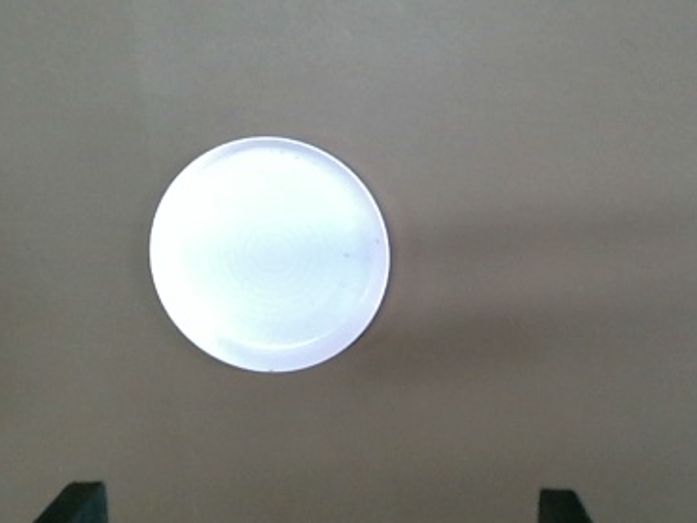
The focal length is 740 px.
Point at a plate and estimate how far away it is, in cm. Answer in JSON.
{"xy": [269, 243], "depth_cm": 57.6}
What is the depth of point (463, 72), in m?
0.551
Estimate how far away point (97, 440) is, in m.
0.615
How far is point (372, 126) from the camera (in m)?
0.560
